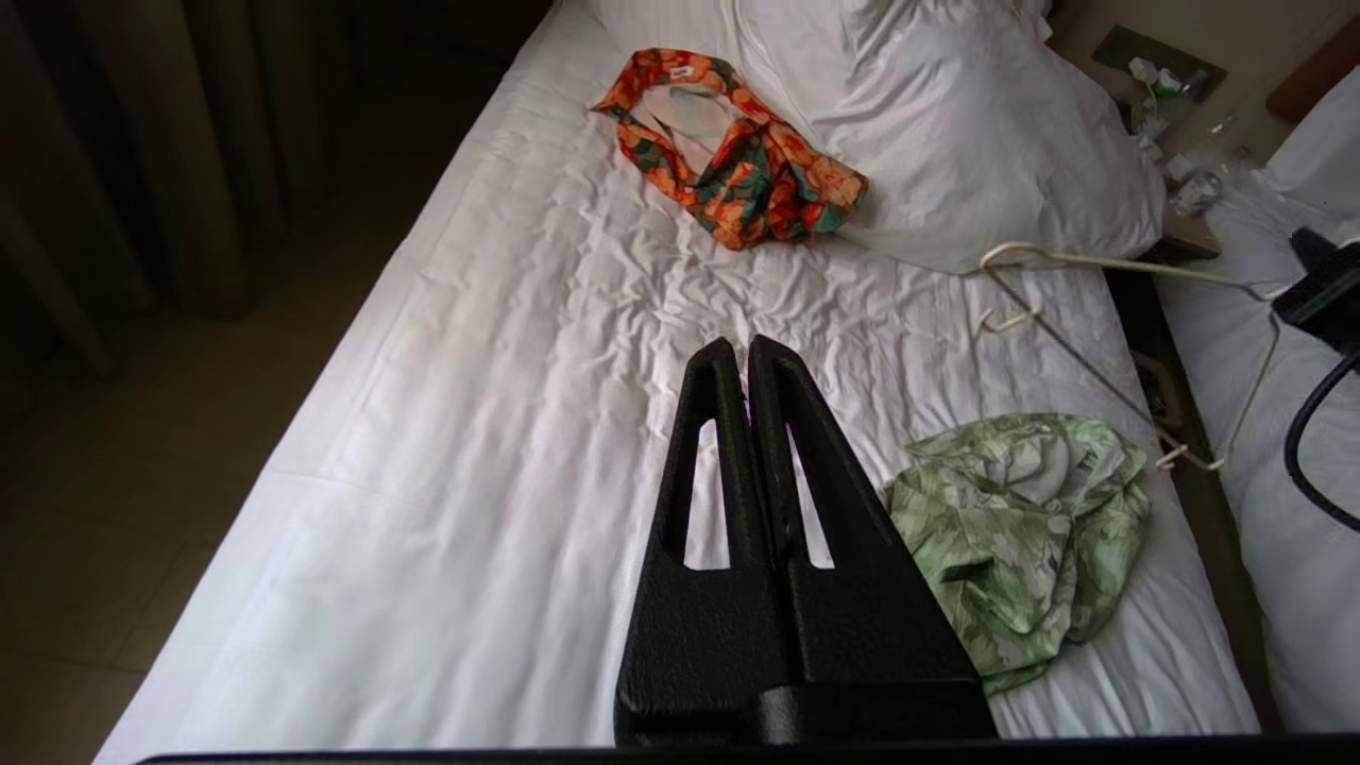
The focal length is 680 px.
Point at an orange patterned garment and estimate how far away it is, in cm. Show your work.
Position in the image: (771, 189)
Edge pixels: (683, 204), (765, 106)
Size in the image = sqrt((765 - 683)^2 + (204 - 106)^2) = 128 px
True size ≈ 19.6 cm
Depth = focal length * true size / size in the image = 680 * 19.6 / 128 = 104.1 cm
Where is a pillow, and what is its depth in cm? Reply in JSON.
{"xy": [937, 99], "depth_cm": 103.1}
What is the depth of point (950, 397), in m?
0.990
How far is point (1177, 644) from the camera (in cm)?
82.9
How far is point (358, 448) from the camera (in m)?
0.674
